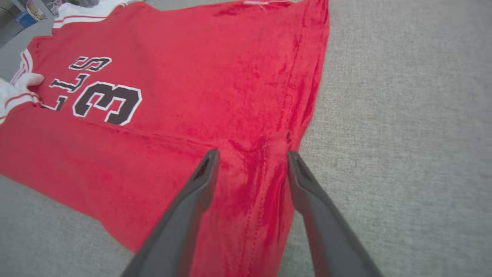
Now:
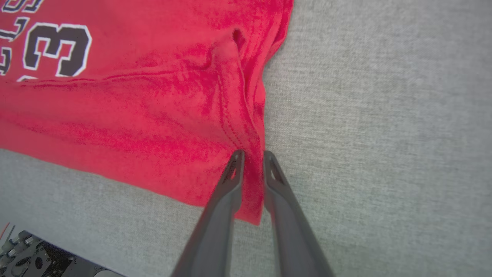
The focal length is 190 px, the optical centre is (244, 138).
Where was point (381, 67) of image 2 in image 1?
[417, 243]
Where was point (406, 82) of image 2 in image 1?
[447, 262]
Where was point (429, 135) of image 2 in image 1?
out of view
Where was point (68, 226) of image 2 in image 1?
out of view
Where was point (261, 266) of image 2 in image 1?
out of view
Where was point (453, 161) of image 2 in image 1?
out of view
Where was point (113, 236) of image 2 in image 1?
out of view
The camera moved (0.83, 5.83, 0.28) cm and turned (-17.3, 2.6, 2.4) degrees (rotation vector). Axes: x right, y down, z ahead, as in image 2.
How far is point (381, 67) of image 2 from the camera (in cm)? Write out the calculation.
Same point in image 1: (417, 243)
Lens distortion: too large to triangulate
Depth by eye ~ 10.3 cm
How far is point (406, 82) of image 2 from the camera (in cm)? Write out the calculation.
Same point in image 1: (447, 262)
Lens distortion: too large to triangulate
Depth by eye ~ 10.0 cm
